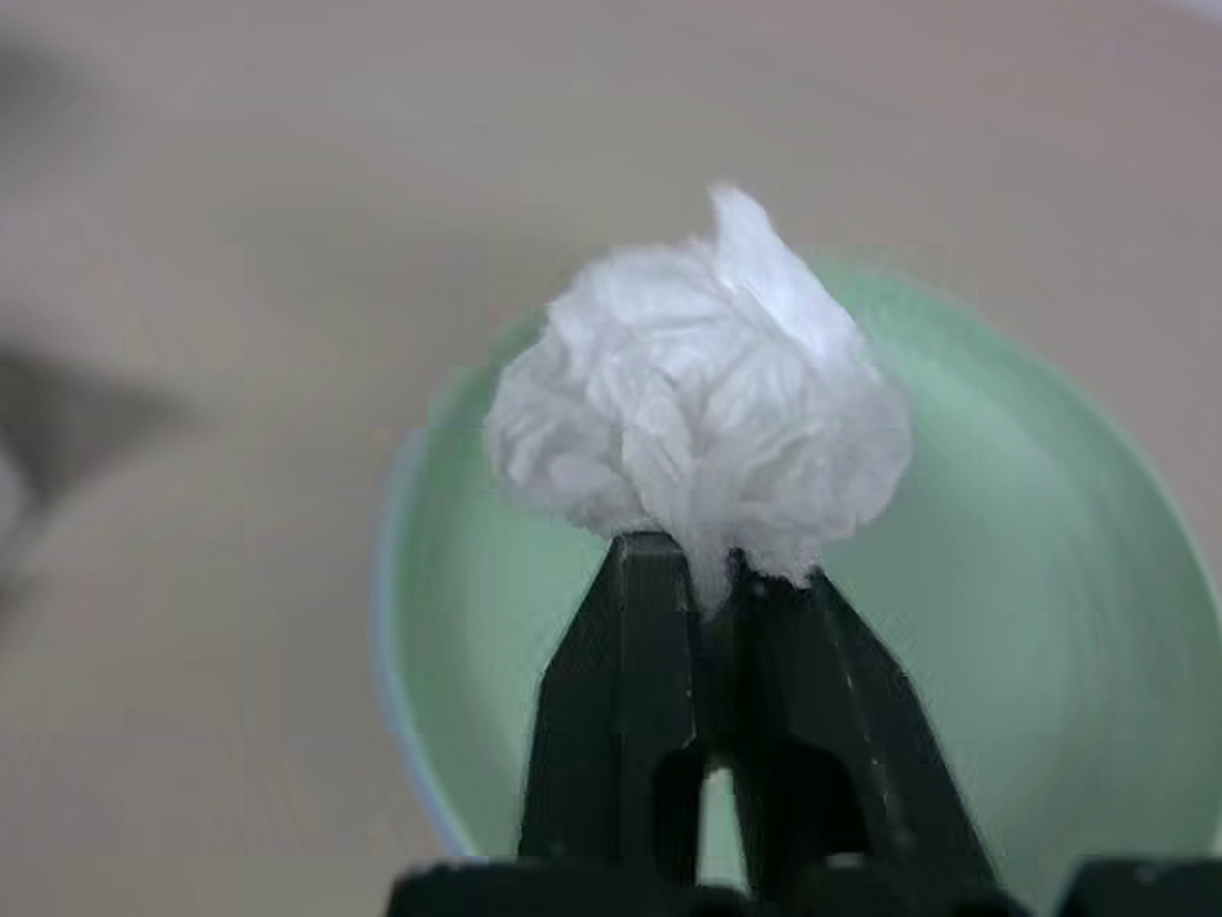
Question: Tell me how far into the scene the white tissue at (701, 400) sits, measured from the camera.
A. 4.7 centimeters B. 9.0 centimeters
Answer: B

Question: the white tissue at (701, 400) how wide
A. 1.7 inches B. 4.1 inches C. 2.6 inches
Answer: A

